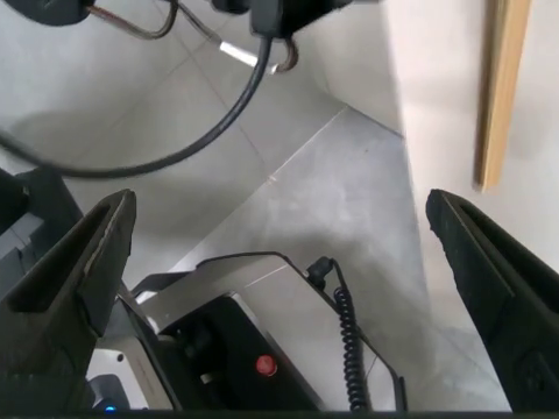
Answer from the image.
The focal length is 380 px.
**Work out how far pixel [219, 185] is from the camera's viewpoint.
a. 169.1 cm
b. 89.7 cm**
b

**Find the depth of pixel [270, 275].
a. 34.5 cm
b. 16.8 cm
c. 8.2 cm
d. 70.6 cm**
d

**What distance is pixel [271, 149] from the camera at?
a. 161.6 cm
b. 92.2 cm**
b

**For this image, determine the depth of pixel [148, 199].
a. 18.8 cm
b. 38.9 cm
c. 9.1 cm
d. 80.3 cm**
d

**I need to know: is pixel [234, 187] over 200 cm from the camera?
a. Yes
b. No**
b

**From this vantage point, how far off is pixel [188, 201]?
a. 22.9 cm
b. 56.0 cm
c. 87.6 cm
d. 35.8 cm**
c

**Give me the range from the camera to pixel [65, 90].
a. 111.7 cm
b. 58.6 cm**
b

